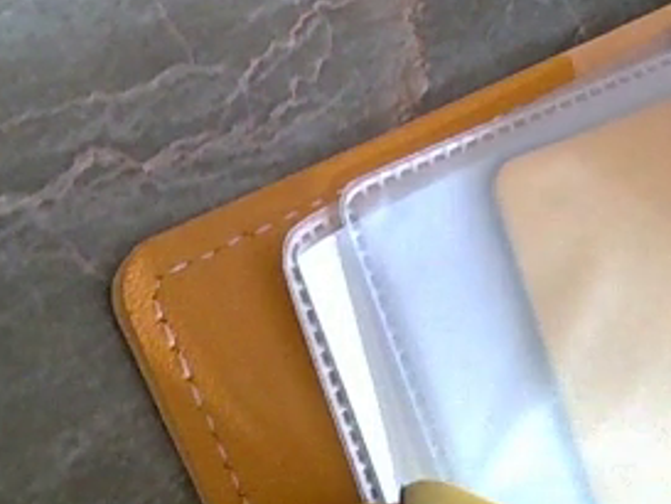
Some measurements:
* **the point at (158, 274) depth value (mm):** 89
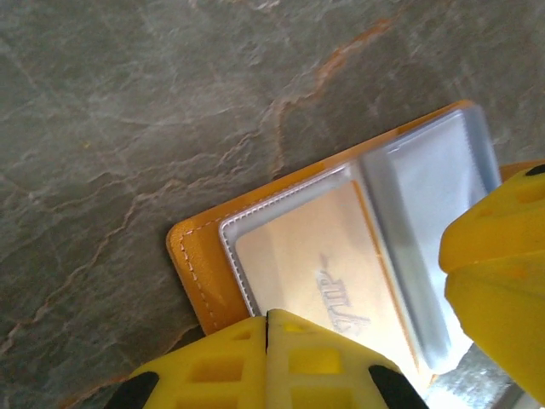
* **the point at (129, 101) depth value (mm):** 87
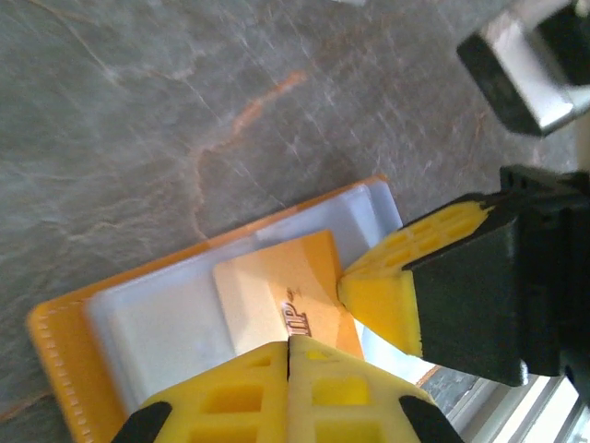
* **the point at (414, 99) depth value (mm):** 227
